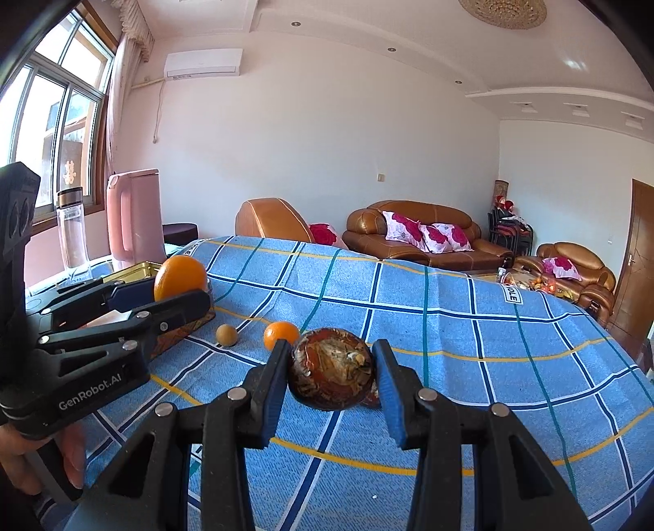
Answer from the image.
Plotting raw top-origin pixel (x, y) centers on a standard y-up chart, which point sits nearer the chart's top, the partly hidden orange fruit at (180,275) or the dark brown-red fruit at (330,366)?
The dark brown-red fruit.
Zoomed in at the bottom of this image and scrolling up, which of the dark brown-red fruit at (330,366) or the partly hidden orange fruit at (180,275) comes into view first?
The dark brown-red fruit.
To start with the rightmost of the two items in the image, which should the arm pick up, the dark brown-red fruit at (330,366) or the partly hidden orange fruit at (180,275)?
The dark brown-red fruit.
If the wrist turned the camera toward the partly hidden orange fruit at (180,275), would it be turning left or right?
Left.
